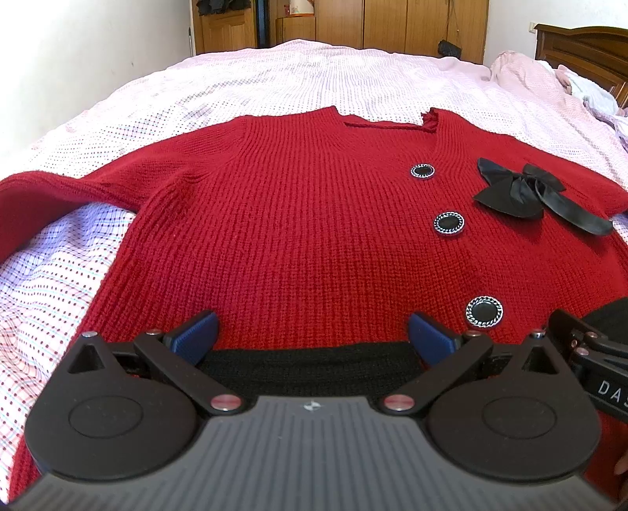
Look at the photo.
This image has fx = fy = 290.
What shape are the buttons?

The buttons are round.

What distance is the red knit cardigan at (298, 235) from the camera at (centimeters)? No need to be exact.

18cm.

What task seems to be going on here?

Handling or folding a garment

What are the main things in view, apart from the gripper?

A red cardigan, a bed with a dotted sheet, wooden cabinets

